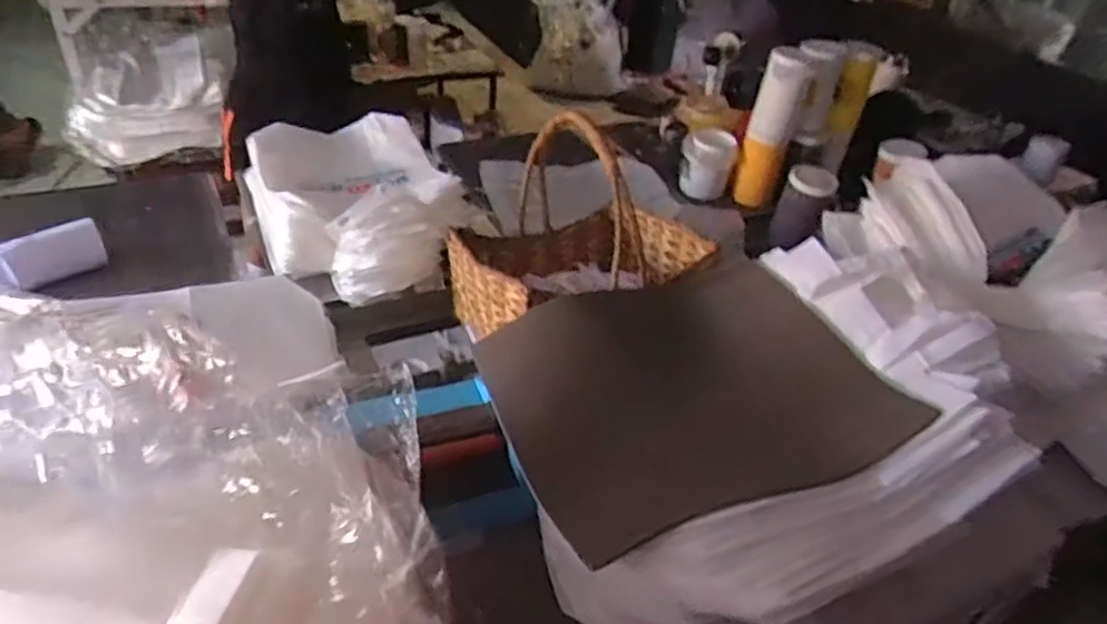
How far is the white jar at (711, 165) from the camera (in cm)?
162.2
